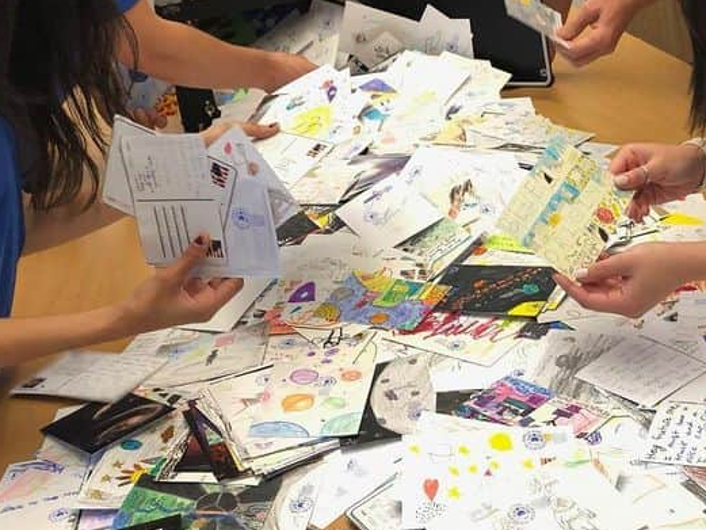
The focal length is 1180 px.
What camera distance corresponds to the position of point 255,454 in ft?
4.13

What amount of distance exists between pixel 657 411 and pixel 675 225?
0.41 m

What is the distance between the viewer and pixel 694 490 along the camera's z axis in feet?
3.52

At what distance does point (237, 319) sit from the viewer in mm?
1552

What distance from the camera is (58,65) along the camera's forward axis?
5.11ft

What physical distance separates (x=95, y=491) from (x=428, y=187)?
2.29ft

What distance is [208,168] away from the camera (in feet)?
4.39

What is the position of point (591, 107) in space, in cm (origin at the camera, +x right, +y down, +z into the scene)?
(41, -27, 201)

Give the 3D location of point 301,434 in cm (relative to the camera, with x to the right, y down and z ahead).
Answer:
(-5, 18, 127)

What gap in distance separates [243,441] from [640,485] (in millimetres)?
429

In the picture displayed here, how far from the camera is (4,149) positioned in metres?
1.39

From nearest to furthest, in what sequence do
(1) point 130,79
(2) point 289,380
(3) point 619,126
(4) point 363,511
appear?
(4) point 363,511, (2) point 289,380, (3) point 619,126, (1) point 130,79

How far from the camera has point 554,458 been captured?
3.74 feet

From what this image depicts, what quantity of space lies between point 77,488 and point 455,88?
1063mm

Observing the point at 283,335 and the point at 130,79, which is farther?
the point at 130,79

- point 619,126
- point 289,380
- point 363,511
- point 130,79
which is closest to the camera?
point 363,511

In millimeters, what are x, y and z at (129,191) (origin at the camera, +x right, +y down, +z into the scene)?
(-259, -86, 1385)

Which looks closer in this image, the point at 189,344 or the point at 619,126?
the point at 189,344

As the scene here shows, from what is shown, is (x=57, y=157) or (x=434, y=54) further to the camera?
(x=434, y=54)

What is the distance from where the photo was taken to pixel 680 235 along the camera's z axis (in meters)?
1.50

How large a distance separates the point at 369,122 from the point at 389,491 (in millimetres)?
989

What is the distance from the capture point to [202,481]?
1.24 meters

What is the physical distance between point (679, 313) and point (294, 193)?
2.43 feet
